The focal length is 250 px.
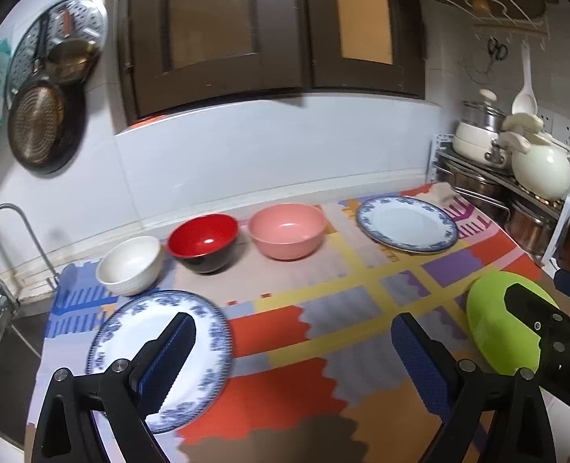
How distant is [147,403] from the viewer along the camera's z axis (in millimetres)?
55

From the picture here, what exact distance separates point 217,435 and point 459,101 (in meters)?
0.863

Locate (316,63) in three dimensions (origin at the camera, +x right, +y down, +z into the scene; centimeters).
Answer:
(6.5, -36.8, 43.9)

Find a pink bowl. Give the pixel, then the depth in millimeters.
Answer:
[287,230], 433 millimeters

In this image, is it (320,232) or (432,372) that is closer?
(432,372)

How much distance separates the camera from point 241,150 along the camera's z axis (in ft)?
1.440

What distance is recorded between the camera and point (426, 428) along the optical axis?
148 millimetres

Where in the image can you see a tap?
(4, 300)

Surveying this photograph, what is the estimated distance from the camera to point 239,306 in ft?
1.040

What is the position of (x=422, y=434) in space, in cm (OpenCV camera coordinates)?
(13.0, 19.1, 14.4)

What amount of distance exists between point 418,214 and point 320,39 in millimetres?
445

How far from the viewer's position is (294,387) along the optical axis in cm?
21.4

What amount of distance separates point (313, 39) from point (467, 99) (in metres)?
0.461

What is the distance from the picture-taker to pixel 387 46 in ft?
1.502

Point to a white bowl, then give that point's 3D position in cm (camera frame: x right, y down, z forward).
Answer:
(131, 264), at (-28.3, 5.6, 38.4)

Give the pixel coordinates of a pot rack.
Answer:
[519, 189]

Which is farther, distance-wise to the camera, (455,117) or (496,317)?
(455,117)

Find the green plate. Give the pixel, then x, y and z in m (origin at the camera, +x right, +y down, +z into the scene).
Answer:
[491, 325], at (0.277, 0.122, 0.221)

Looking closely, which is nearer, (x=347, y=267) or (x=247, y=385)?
(x=247, y=385)

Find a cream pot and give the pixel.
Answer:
(539,170)

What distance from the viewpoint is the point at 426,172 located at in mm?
583

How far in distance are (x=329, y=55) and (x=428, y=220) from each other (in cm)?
42.3

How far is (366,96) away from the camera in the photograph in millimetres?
456
